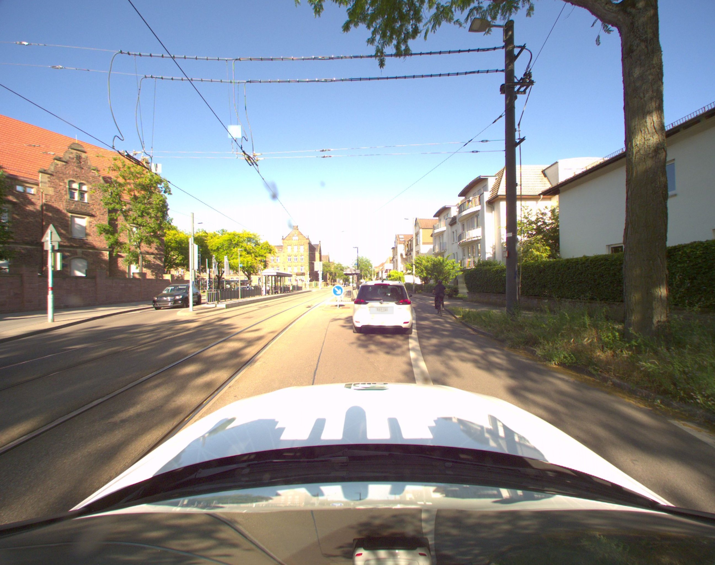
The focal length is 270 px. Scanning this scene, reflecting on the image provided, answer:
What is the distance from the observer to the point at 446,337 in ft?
25.1

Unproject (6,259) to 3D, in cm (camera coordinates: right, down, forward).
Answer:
(-2130, -127, 1602)

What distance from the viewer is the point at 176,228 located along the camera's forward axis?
59.0 meters

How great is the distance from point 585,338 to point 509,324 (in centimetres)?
226

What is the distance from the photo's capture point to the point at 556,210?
18628mm

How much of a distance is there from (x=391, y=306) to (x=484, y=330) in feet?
10.4

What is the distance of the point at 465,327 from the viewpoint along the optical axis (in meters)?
9.57

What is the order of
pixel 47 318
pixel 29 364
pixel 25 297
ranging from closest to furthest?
pixel 29 364, pixel 47 318, pixel 25 297

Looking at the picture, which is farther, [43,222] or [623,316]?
[43,222]

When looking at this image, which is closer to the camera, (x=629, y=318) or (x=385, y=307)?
(x=629, y=318)

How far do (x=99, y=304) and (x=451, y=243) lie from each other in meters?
34.7

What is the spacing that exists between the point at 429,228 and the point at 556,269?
40427mm

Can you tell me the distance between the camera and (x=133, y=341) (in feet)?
25.0

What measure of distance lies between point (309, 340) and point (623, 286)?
6.73 m

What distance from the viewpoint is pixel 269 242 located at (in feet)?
188

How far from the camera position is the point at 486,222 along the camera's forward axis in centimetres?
2461

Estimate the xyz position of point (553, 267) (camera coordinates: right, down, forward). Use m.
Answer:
(7.69, -0.54, 10.78)

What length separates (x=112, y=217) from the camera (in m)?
30.6

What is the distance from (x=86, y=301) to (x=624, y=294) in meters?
28.2

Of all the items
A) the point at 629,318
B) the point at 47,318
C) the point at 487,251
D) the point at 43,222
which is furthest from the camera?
the point at 43,222

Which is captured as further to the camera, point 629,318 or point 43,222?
point 43,222

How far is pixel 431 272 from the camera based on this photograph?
33.8 m

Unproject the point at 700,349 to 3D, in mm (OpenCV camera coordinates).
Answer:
(4693, 935, 3713)
